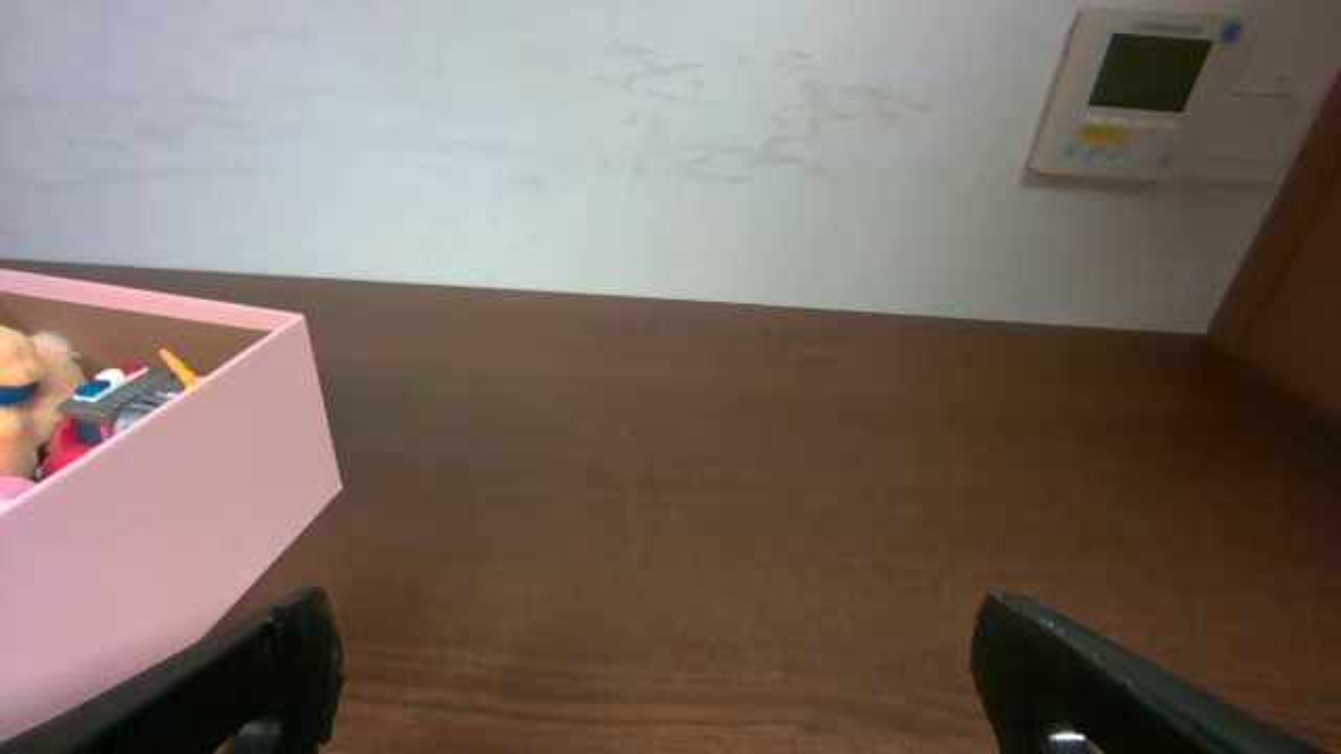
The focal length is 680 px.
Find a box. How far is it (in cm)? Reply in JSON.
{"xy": [141, 537], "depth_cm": 24.0}
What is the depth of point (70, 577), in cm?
21.5
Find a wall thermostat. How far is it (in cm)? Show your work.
Pixel: (1153, 63)
Opposite edges: (1055, 88), (1231, 99)
Apparent size = sqrt((1231 - 1055)^2 + (99 - 88)^2) = 176 px
Actual size: about 14.2 cm
Distance = focal length * actual size / apparent size = 680 * 14.2 / 176 = 54.9 cm
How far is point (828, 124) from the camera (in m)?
0.549
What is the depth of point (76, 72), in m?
0.524
